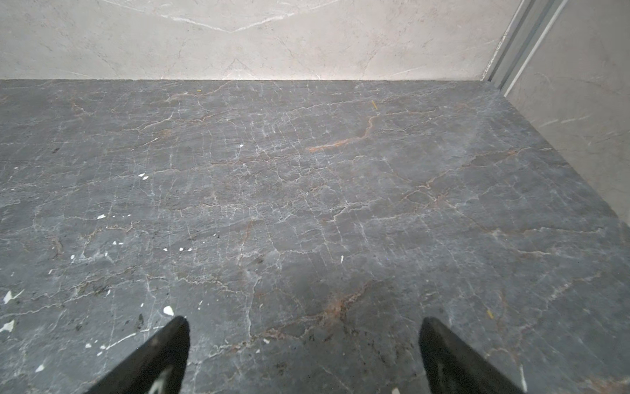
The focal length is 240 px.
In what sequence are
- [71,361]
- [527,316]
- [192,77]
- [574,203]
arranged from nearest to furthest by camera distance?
[71,361], [527,316], [574,203], [192,77]

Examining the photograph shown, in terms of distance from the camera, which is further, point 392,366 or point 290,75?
point 290,75

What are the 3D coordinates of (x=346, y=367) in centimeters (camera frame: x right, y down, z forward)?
(2.0, 10.2, 15.4)

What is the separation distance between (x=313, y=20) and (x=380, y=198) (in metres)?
0.286

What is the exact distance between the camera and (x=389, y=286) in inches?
7.32

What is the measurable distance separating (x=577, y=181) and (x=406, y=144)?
6.81 inches

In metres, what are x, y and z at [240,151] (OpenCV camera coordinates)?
(-0.090, -0.051, 0.278)

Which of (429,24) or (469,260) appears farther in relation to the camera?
(429,24)

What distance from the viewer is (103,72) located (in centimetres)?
39.5

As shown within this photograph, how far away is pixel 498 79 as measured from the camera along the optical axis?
16.19 inches

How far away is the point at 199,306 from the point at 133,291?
55 mm

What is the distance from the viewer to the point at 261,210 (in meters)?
0.227

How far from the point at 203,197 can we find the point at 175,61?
29.3cm

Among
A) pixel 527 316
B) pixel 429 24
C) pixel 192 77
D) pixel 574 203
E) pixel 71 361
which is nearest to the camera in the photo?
pixel 71 361

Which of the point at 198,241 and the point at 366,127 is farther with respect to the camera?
the point at 366,127

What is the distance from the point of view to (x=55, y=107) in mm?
330

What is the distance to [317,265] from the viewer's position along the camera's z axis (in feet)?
0.637

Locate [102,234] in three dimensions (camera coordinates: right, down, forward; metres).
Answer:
(-0.193, 0.032, 0.206)

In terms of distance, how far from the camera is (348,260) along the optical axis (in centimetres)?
19.8

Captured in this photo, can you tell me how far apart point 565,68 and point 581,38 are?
3.3 cm

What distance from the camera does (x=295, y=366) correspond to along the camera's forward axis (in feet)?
0.503

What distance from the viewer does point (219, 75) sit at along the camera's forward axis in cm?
40.4

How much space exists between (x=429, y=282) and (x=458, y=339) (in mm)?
122
